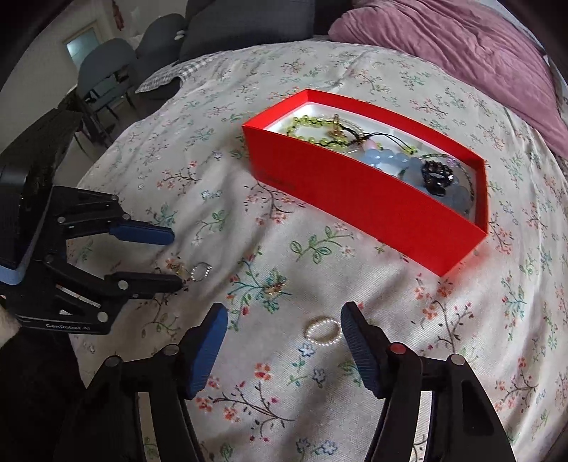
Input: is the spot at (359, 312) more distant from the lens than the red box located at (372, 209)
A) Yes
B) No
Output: B
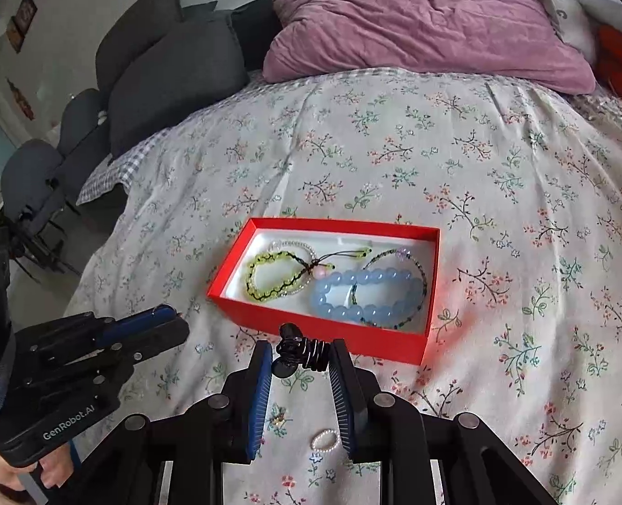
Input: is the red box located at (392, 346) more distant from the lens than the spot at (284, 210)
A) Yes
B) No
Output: B
